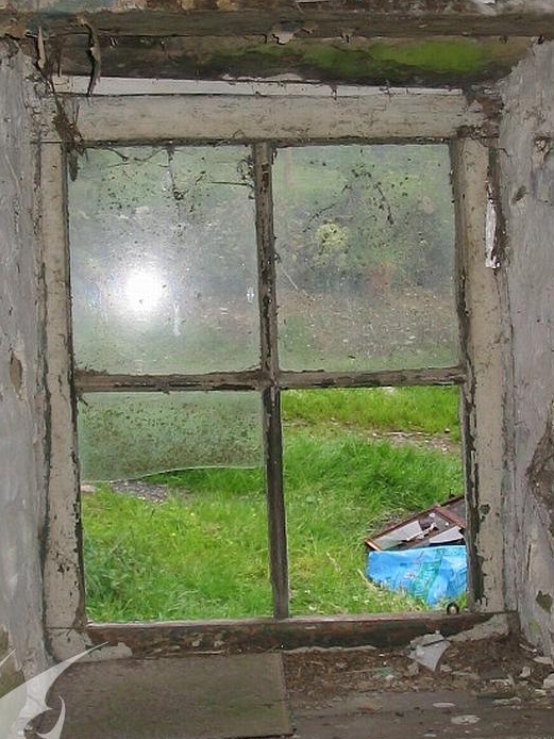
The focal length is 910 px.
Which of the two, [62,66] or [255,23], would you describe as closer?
[255,23]

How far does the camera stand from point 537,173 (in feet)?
4.99

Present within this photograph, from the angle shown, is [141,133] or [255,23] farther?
[141,133]

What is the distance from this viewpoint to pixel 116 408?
1.70 m

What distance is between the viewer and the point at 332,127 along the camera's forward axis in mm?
1646

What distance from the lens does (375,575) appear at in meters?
2.53

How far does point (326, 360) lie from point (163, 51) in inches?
24.1

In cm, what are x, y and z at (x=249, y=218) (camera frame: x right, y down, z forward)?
(-5, -28, 168)

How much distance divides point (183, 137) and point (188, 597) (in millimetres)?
1191

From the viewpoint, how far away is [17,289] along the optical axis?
57.9 inches

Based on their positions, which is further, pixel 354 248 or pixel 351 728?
pixel 354 248

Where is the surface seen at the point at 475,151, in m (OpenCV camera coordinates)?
(0.37, -0.41, 1.67)

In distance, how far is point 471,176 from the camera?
1673 mm

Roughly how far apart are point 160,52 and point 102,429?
0.68 metres

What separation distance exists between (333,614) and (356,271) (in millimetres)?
640

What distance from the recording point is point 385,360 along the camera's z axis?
1.70 metres

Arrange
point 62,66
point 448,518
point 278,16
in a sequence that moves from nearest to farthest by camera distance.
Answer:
point 278,16 < point 62,66 < point 448,518

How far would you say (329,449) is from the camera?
3406mm

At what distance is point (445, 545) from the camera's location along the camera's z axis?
2262mm

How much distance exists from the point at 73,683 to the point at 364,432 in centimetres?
198

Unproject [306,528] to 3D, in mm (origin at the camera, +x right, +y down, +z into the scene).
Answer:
(105, 547, 3187)

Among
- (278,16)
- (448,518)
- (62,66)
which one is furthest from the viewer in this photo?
(448,518)

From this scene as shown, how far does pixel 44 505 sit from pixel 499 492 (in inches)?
32.4
